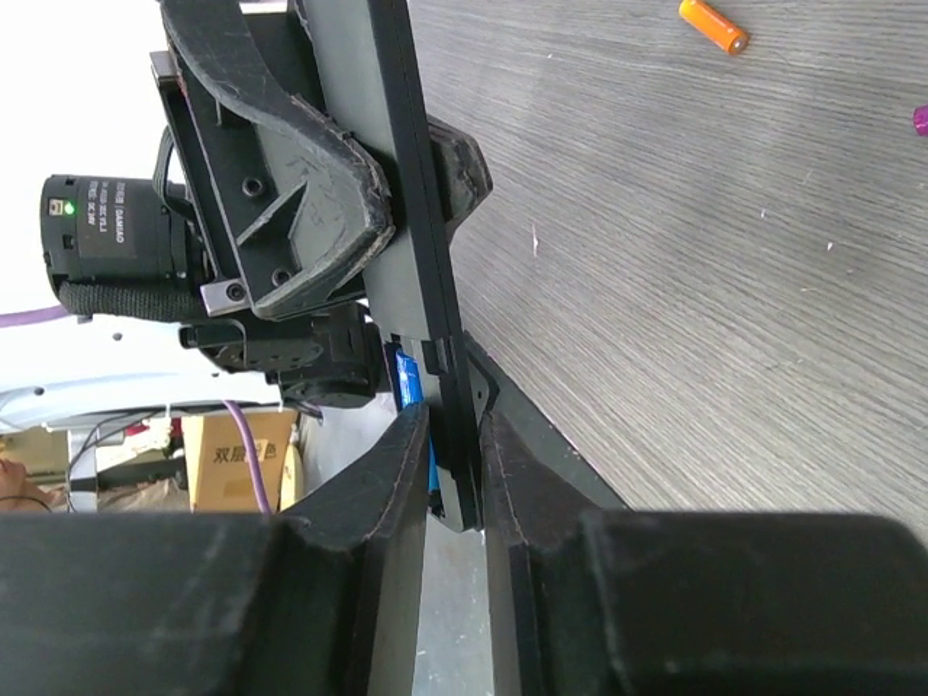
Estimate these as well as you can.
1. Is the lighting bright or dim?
Bright, with a washed-out white area.
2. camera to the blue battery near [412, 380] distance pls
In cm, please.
About 14.5 centimeters
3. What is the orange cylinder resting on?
The orange cylinder is on a grey wood-grain surface.
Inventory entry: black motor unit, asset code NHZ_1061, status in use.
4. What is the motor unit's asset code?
The motor unit's asset code is NHZ_1061.
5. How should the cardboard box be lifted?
With support from underneath.
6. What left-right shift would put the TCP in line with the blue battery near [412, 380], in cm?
Left 1.1 centimeters
